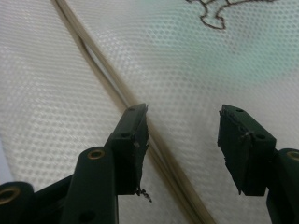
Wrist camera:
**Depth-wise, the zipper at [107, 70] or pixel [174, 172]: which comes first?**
Pixel [174, 172].

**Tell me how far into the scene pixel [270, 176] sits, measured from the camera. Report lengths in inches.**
Approx. 2.7 inches.

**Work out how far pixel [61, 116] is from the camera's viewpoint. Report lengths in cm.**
Approx. 14.4 centimeters.

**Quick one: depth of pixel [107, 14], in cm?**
Approx. 17.3 centimeters.

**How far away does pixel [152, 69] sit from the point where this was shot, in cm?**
Approx. 14.3 centimeters.

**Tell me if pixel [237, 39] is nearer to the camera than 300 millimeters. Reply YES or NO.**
YES.

